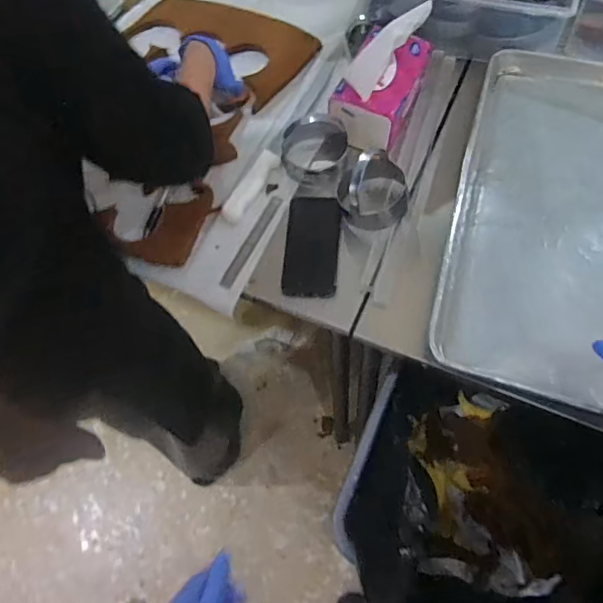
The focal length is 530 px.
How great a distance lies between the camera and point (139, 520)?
127.9 centimetres

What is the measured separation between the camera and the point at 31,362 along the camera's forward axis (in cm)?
67.0

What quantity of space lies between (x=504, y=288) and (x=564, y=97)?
1.220 ft

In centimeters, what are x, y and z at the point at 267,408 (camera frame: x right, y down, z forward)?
(-8.8, 26.8, 138.9)

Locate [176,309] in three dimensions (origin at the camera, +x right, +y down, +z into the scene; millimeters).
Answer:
(-307, 15, 1307)

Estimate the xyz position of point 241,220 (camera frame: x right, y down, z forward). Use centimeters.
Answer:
(-8.8, -12.2, 77.0)

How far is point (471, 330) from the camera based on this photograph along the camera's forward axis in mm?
683

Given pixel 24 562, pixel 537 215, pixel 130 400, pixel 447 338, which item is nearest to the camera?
pixel 447 338

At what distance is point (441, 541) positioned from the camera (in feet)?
2.320

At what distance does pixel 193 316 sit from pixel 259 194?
0.618 metres

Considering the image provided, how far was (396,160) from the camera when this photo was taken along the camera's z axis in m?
0.779

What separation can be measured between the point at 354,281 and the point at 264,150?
0.842 feet

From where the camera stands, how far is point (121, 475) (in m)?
1.323

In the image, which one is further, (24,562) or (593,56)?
(24,562)

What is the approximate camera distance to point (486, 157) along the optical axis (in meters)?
0.766

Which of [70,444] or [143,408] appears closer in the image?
[70,444]

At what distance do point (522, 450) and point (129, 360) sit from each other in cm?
57.0

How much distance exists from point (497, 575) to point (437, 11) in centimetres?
84.2

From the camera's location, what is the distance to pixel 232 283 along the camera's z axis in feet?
2.410

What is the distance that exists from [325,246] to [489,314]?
0.235 meters

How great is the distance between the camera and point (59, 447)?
0.748m

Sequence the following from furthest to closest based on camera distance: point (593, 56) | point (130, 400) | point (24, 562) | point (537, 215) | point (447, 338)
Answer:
point (24, 562) > point (593, 56) > point (130, 400) > point (537, 215) > point (447, 338)
